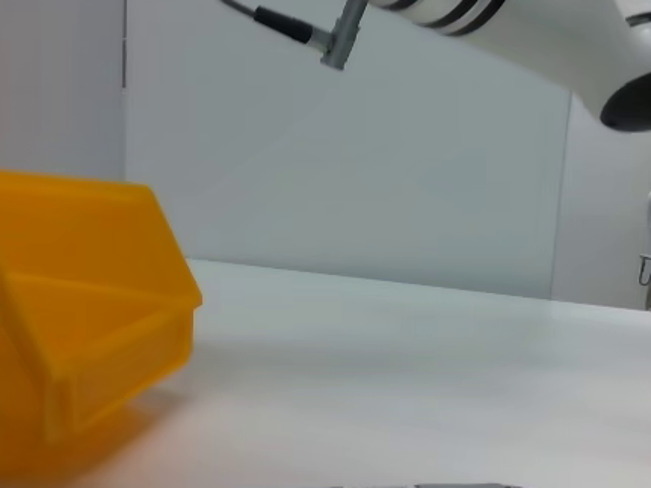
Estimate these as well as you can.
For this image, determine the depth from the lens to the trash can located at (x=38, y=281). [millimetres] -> 526 mm, roughly.
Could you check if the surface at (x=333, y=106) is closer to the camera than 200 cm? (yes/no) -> Yes
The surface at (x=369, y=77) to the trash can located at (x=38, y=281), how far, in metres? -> 0.376 m
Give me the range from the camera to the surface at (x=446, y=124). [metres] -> 0.786 m, roughly.
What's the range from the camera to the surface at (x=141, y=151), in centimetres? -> 86.1 cm, roughly.
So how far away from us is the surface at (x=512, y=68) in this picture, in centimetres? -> Its depth is about 76.4 cm.
